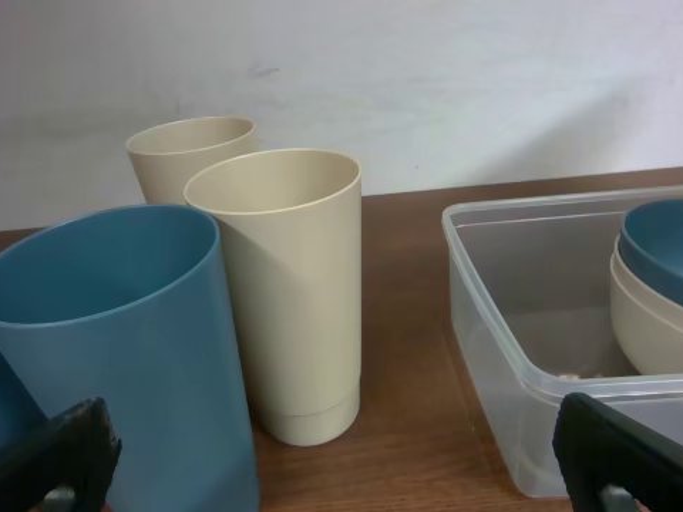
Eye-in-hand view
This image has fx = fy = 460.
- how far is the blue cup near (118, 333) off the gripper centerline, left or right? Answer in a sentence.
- Centering the tool tip on the blue cup near (118, 333) calls for a sideways translation of 7.0 centimeters to the left.
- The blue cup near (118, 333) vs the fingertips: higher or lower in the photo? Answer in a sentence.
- The blue cup near (118, 333) is higher in the photo.
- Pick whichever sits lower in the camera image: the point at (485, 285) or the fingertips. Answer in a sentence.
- In the camera image, the fingertips appear lower than the point at (485, 285).
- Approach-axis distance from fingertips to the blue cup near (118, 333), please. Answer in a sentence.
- Moving straight along its axis, the tool tip reaches the level of the blue cup near (118, 333) after 5.1 centimeters.
